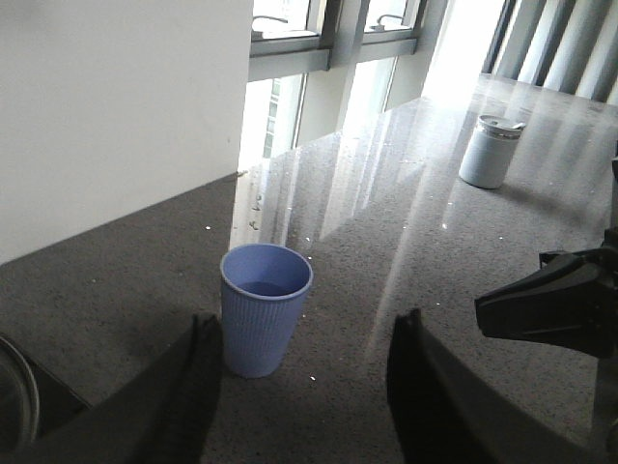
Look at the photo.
**Side offset from my fingertips to the light blue ribbed cup?**
Left: 1.4 in

**Along the approach direction, how far is the light blue ribbed cup past the fingertips?**
9.5 in

